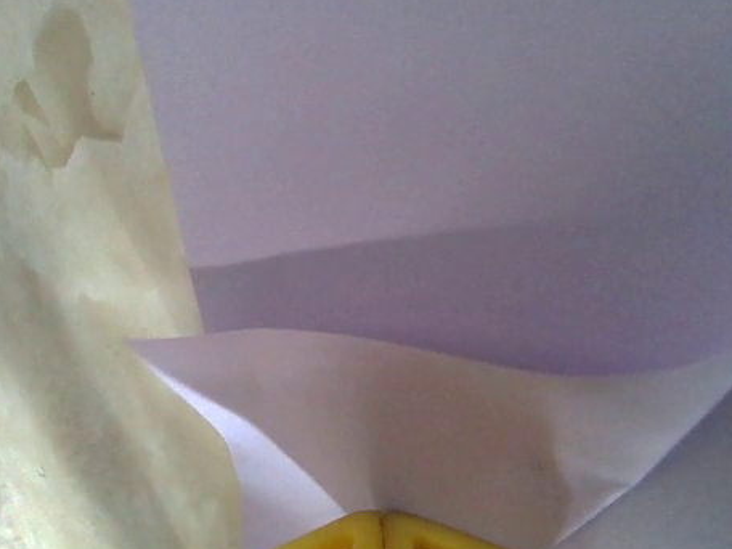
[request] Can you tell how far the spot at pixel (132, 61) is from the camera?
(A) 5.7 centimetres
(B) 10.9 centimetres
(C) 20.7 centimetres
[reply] (B)
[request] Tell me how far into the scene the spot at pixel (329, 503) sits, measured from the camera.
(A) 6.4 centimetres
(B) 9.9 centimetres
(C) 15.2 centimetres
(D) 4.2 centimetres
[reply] (B)
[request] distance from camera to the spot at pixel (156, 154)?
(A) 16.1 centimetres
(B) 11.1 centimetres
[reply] (B)
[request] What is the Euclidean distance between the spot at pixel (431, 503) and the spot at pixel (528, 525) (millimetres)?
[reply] 15 millimetres
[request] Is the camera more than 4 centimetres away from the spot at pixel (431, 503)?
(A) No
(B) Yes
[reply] (B)
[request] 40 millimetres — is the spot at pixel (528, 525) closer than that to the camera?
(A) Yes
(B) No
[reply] (B)
